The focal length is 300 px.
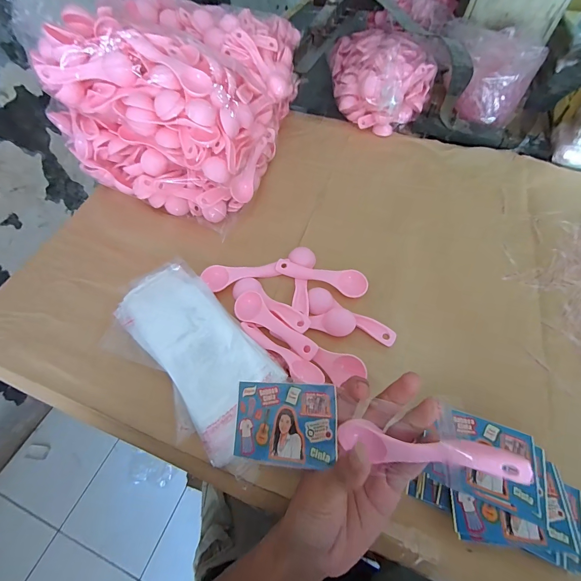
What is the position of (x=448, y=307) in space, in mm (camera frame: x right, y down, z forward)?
(192, 21, 369)

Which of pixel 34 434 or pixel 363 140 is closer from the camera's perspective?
pixel 363 140

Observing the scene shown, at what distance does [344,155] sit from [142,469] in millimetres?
1141

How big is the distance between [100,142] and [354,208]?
371 mm

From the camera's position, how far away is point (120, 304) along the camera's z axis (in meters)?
0.35

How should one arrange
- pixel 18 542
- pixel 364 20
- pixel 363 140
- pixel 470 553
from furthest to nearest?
pixel 18 542 > pixel 364 20 > pixel 363 140 > pixel 470 553

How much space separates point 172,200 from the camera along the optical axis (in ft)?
1.44

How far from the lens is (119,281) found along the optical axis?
0.38m

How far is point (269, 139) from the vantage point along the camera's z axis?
0.47 m

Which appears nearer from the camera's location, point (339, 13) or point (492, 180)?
point (492, 180)

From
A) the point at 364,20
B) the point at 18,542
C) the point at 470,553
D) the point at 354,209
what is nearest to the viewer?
the point at 470,553

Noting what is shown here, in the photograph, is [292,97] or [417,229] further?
[292,97]

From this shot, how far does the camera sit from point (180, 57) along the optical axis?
0.38m

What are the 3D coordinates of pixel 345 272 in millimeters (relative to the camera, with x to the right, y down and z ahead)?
(69, -23, 374)

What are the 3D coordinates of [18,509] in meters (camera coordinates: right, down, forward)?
(-0.909, 0.733, 1.014)

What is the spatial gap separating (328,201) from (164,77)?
256 mm

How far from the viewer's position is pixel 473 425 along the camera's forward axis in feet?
0.90

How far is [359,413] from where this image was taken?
0.797 feet

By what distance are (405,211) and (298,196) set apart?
0.524ft

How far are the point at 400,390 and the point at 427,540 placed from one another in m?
0.15

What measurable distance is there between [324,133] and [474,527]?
58.0 centimetres

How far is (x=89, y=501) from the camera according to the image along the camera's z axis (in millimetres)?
999

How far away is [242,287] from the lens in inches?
14.70
